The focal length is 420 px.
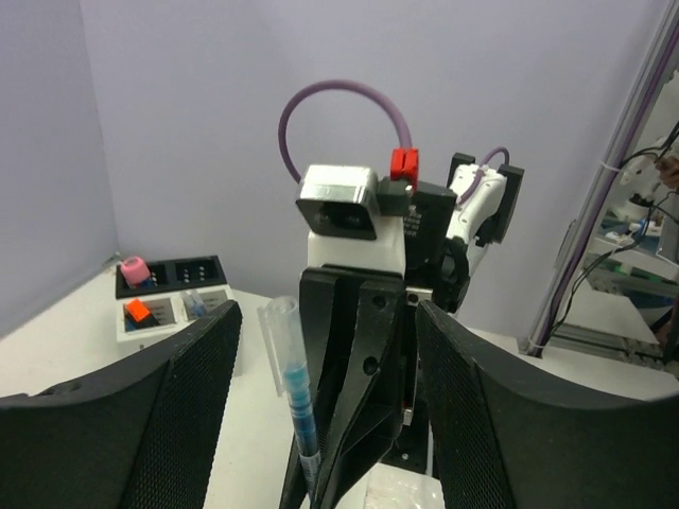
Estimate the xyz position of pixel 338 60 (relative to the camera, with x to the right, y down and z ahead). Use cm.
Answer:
(-1.3, -35.9, 75.1)

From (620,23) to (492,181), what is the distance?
38.7 cm

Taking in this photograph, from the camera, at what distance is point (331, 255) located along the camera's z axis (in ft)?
0.809

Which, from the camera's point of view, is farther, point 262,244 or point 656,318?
point 656,318

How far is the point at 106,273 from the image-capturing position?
974mm

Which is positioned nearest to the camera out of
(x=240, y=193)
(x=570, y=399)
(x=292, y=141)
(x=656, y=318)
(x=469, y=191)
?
(x=570, y=399)

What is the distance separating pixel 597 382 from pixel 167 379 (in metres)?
0.974

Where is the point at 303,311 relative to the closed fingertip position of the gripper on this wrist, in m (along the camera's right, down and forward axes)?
(-0.015, 0.006, 0.084)

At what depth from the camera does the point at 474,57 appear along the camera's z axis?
698 millimetres

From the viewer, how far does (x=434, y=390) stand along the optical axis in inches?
4.61

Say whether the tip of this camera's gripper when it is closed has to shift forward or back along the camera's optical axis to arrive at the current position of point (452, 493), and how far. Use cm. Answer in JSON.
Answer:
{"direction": "back", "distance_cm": 4.9}

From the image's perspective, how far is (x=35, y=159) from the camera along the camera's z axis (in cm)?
78.7

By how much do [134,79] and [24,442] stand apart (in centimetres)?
99.2

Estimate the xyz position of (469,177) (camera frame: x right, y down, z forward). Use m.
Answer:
(0.154, -0.100, 0.516)

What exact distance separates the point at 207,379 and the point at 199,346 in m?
0.012

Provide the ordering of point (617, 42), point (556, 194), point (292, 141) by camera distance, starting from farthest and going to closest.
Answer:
1. point (292, 141)
2. point (556, 194)
3. point (617, 42)

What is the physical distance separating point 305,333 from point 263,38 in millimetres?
711

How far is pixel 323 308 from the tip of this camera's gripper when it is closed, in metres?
0.080

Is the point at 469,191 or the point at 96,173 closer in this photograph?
the point at 469,191

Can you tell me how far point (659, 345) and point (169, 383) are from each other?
4.014 feet

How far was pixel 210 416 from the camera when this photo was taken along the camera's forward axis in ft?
0.372

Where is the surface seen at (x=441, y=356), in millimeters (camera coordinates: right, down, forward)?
(25, 26, 107)

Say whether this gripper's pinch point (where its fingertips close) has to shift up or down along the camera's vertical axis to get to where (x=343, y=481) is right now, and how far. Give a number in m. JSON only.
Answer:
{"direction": "down", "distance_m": 0.089}

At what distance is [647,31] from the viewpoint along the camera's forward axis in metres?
0.630

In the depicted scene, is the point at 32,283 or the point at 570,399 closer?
the point at 570,399

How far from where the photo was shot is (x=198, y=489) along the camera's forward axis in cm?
10.4

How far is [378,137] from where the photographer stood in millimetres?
796
